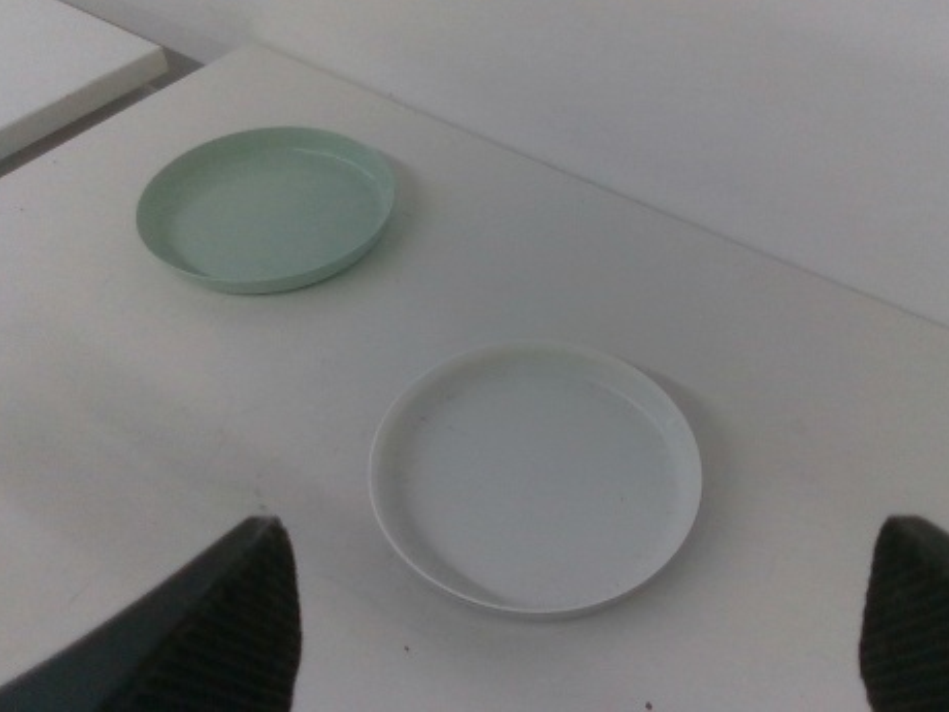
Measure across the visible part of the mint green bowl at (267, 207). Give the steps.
Actual size: about 18.0 cm
Edges: (137, 210), (390, 210)
Apparent size = 390 - 137 = 253 px
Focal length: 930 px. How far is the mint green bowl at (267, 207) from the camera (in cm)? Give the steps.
Distance = focal length * actual size / apparent size = 930 * 18.0 / 253 = 66.2 cm
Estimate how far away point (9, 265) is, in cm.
65.2
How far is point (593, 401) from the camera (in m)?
0.584
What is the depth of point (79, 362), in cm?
59.6
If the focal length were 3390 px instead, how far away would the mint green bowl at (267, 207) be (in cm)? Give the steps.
Distance = focal length * actual size / apparent size = 3390 * 18.0 / 253 = 241.2 cm
